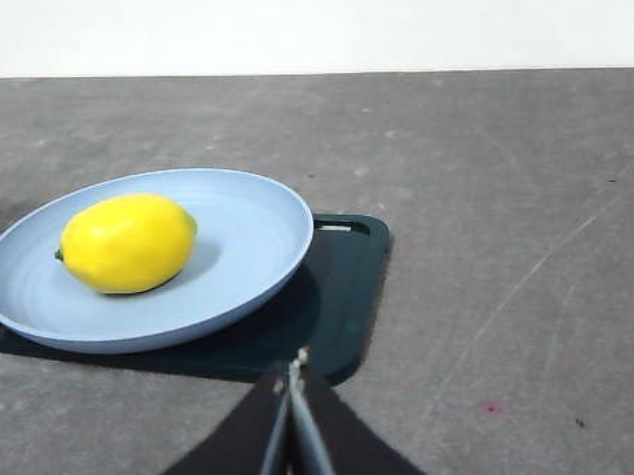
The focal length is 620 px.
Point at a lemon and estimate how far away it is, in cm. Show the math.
Location: (128, 243)
Edge pixels: (61, 243), (193, 243)
Apparent size = 193 - 61 = 132 px
True size: about 7.3 cm
Distance from the camera = focal length * true size / apparent size = 620 * 7.3 / 132 = 34.3 cm
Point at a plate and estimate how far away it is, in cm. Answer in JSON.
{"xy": [253, 222], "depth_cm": 41.5}
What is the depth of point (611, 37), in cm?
65.9
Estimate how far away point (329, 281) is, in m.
0.370
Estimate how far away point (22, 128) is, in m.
0.669
